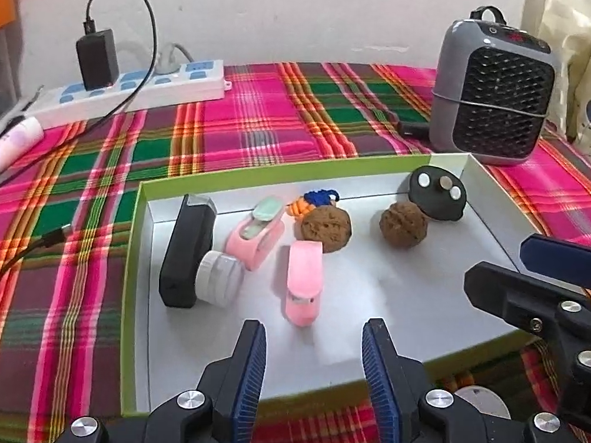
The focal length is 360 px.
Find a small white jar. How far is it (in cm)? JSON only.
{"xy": [218, 273], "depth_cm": 17.5}
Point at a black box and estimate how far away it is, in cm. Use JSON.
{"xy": [186, 249], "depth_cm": 18.0}
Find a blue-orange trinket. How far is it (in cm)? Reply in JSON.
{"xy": [313, 202], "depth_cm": 23.1}
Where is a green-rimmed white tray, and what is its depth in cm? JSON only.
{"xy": [289, 170], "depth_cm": 22.8}
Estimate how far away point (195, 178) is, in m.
0.213
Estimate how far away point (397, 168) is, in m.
0.250
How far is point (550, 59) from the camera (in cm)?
23.7
